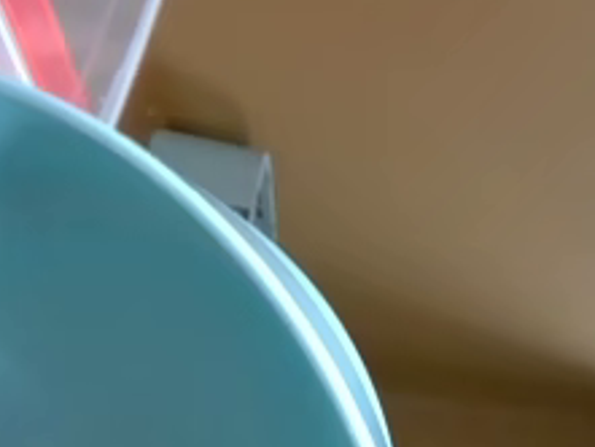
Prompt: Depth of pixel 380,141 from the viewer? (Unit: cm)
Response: Estimated at 79.0 cm.

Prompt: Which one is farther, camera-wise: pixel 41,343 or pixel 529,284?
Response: Pixel 529,284 lies farther out.

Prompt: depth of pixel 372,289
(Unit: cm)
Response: Its depth is about 101.7 cm.

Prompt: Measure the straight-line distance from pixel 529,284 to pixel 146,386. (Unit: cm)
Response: 86.4 cm or so.

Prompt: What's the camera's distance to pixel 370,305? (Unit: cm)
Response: Pixel 370,305 sits about 104.9 cm away.

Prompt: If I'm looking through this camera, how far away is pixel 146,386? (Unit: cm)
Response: The depth is 11.9 cm.

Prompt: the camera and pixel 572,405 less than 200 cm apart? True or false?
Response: true

